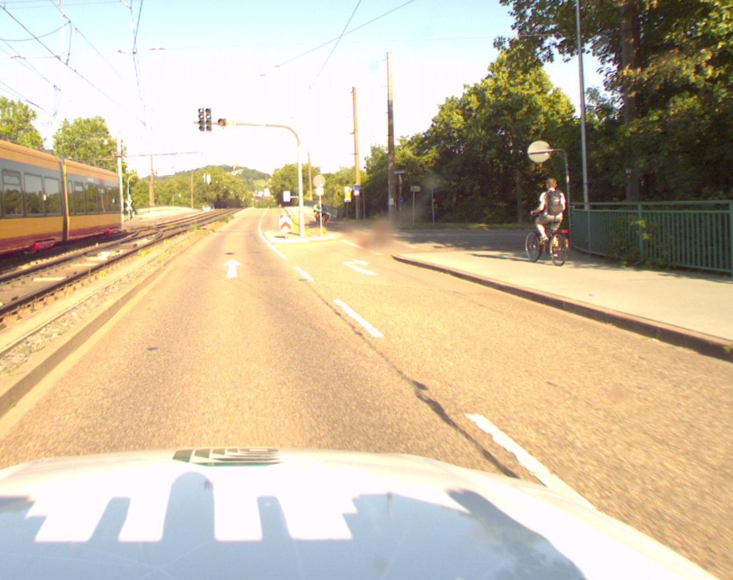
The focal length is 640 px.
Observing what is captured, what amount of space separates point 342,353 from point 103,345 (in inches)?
104

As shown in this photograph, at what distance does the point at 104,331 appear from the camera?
25.1 feet

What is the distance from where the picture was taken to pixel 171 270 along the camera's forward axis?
605 inches

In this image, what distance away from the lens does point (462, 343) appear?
24.9 ft

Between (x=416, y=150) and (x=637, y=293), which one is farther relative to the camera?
(x=416, y=150)

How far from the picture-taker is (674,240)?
1414 centimetres

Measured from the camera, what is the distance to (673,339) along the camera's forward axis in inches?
317

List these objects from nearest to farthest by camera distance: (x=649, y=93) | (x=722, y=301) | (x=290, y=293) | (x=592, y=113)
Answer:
(x=722, y=301)
(x=290, y=293)
(x=649, y=93)
(x=592, y=113)

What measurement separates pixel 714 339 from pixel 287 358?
4.27m

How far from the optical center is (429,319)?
9039 mm

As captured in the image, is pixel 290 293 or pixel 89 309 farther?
pixel 290 293

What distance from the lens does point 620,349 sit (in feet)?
24.7

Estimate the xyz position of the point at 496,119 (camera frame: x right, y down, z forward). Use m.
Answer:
(7.94, -11.01, 43.65)

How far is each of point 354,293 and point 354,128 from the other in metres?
46.8

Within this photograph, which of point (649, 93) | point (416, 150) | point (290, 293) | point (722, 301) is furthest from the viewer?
point (416, 150)

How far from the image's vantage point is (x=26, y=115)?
6404cm

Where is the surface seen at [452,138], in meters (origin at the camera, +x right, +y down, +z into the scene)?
(6.19, -11.65, 51.46)

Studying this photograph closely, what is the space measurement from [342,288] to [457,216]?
125ft

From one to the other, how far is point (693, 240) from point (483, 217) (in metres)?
34.6

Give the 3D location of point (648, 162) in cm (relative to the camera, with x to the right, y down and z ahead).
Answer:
(580, -280, 1532)

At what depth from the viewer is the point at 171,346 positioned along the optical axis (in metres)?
6.90

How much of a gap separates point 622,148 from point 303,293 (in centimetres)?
894
